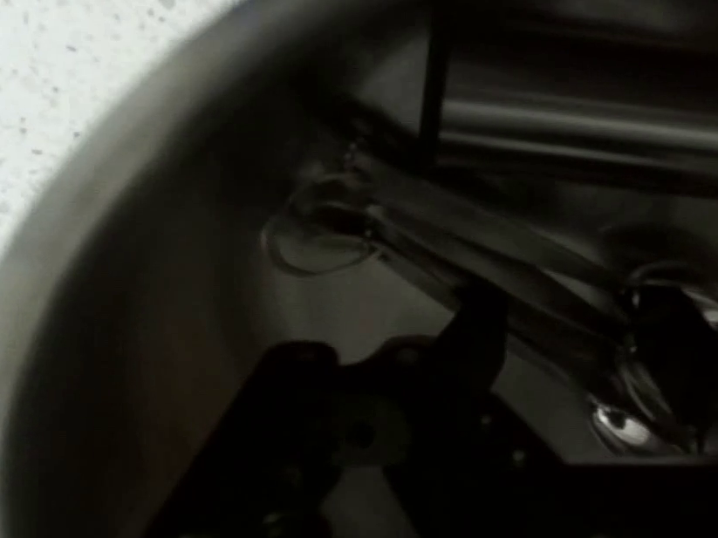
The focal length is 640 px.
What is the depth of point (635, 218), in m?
0.171
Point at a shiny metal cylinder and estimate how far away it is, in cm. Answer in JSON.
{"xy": [662, 121], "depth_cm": 13.1}
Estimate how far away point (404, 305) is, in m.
0.177
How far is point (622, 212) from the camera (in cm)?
17.0
